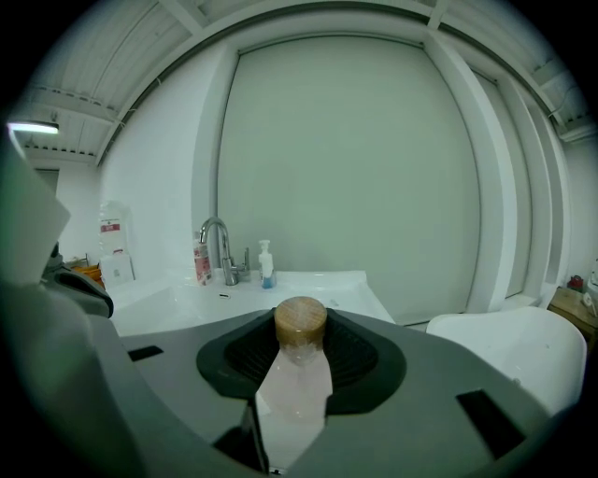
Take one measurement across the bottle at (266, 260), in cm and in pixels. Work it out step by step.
True size: about 16.7 cm
Opposite edges: (264, 240), (269, 288)
Size in pixels = sqrt((269 - 264)^2 + (288 - 240)^2) = 48 px
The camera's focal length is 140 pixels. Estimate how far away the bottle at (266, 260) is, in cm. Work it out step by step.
Depth = focal length * true size / size in pixels = 140 * 16.7 / 48 = 48.7 cm
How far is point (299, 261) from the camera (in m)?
0.664
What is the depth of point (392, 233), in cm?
57.7
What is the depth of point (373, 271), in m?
0.606
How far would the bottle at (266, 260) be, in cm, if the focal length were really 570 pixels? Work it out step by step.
Depth = focal length * true size / size in pixels = 570 * 16.7 / 48 = 198.3 cm
